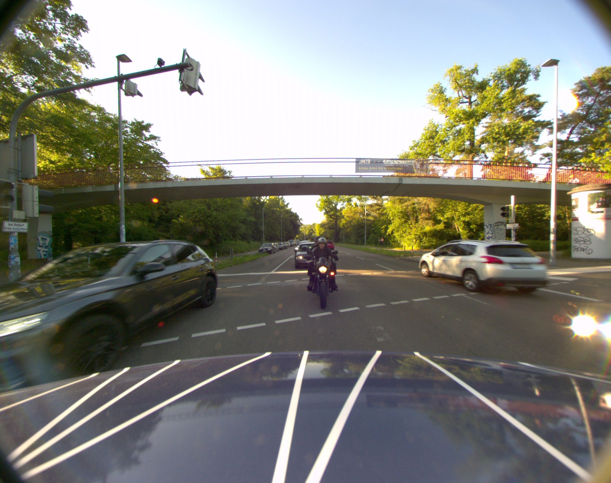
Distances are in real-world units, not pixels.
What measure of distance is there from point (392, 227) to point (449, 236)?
674 centimetres

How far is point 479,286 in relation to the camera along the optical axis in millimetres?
5984

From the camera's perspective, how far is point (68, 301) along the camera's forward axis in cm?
259

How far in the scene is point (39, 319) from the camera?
2146 millimetres

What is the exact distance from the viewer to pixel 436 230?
25874 mm

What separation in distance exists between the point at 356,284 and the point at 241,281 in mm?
4832

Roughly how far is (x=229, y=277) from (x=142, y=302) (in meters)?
7.65

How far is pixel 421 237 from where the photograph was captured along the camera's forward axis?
87.9 ft

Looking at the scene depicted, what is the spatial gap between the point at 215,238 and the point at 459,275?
2058cm

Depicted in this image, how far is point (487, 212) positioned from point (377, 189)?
9.08m

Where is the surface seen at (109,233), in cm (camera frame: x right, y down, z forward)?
(-2060, -113, 2243)

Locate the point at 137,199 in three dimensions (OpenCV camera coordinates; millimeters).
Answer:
(-12591, -3327, 15972)

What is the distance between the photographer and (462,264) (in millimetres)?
6905

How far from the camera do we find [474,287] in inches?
240

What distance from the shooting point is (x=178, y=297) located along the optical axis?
4.14 meters

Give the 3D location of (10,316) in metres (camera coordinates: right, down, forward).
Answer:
(-2.99, 0.74, 2.16)

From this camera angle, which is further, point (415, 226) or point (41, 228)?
point (415, 226)

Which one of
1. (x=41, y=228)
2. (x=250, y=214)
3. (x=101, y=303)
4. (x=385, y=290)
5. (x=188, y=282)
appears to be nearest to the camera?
(x=101, y=303)

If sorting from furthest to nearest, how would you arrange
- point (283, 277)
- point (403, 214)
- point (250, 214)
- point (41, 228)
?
point (250, 214) → point (403, 214) → point (41, 228) → point (283, 277)

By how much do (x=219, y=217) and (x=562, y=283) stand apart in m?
26.2

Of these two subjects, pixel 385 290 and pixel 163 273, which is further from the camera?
pixel 385 290

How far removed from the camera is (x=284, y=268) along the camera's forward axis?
13.1 meters
